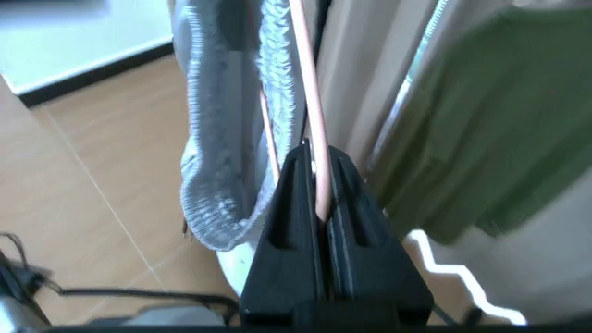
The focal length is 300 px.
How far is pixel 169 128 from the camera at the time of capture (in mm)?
1392

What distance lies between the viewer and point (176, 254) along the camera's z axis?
1.057 m

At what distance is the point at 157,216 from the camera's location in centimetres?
113.8

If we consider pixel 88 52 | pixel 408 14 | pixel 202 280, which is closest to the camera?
pixel 408 14

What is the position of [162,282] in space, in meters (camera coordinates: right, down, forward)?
(-0.442, 0.389, 0.999)

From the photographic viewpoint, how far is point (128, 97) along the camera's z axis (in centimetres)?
149.0

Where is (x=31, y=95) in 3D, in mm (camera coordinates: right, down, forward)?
(-1242, -336, 1405)

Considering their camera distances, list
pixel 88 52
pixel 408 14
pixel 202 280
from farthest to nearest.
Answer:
pixel 88 52 → pixel 202 280 → pixel 408 14

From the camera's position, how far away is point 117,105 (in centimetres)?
145.4

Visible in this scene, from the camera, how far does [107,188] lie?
3.918 feet

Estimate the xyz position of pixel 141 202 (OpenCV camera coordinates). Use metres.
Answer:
(-0.594, 0.139, 1.168)

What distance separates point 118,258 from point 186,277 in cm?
25.2

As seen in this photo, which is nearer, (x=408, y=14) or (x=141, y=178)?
(x=408, y=14)

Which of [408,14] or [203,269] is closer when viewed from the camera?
[408,14]

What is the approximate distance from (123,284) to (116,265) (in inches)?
2.98

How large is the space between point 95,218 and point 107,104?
62.4cm

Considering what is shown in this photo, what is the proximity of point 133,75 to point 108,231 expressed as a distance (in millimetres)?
887

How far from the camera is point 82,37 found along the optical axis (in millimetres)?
1487

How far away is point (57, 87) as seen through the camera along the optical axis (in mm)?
1459

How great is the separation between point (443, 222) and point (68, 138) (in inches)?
59.47

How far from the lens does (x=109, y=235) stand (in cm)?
108.0

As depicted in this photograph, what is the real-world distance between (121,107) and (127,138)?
0.210 meters
